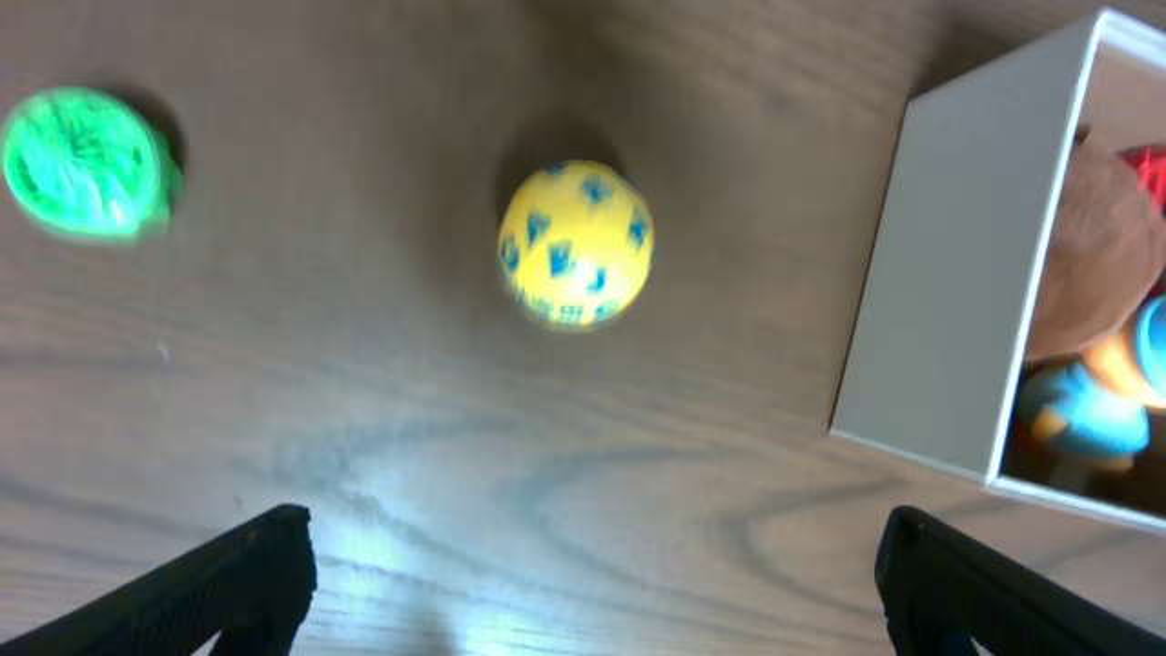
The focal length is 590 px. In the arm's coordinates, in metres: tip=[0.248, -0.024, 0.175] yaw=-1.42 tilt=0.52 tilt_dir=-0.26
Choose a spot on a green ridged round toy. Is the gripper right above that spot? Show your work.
Green ridged round toy: at (92, 172)
Spot straight below the gripper: (494, 403)
Error right in the picture ~ -0.157 m
Error up in the picture ~ 0.093 m
Picture right, in the arm's axes = (cos(yaw), sin(yaw)) = (cos(-1.42), sin(-1.42)) = (0.150, -0.989)
Picture up, in the arm's axes = (-sin(yaw), cos(yaw)) = (0.989, 0.150)
Move = error right * picture right + error up * picture up = -0.157 * (0.150, -0.989) + 0.093 * (0.989, 0.150) = (0.068, 0.169) m
New position = tip + move = (0.248, -0.024) + (0.068, 0.169) = (0.316, 0.145) m
Distance to move = sqrt(0.068**2 + 0.169**2) = 0.182 m
Lined up (within 0.02 m)? 0.182 >= 0.02, so no
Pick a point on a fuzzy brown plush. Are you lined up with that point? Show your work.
Fuzzy brown plush: at (1106, 243)
Spot straight below the gripper: (494, 403)
Error right in the picture ~ 0.251 m
Error up in the picture ~ 0.076 m
Picture right, in the arm's axes = (cos(yaw), sin(yaw)) = (cos(-1.42), sin(-1.42)) = (0.150, -0.989)
Picture up, in the arm's axes = (-sin(yaw), cos(yaw)) = (0.989, 0.150)
Move = error right * picture right + error up * picture up = 0.251 * (0.150, -0.989) + 0.076 * (0.989, 0.150) = (0.113, -0.237) m
New position = tip + move = (0.248, -0.024) + (0.113, -0.237) = (0.361, -0.261) m
Distance to move = sqrt(0.113**2 + (-0.237)**2) = 0.263 m
Lined up (within 0.02 m)? 0.263 >= 0.02, so no
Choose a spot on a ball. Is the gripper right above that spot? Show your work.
Ball: at (576, 235)
Spot straight below the gripper: (494, 403)
Error right in the picture ~ 0.024 m
Error up in the picture ~ 0.070 m
Picture right, in the arm's axes = (cos(yaw), sin(yaw)) = (cos(-1.42), sin(-1.42)) = (0.150, -0.989)
Picture up, in the arm's axes = (-sin(yaw), cos(yaw)) = (0.989, 0.150)
Move = error right * picture right + error up * picture up = 0.024 * (0.150, -0.989) + 0.070 * (0.989, 0.150) = (0.073, -0.013) m
New position = tip + move = (0.248, -0.024) + (0.073, -0.013) = (0.321, -0.037) m
Distance to move = sqrt(0.073**2 + (-0.013)**2) = 0.074 m
Lined up (within 0.02 m)? 0.074 >= 0.02, so no
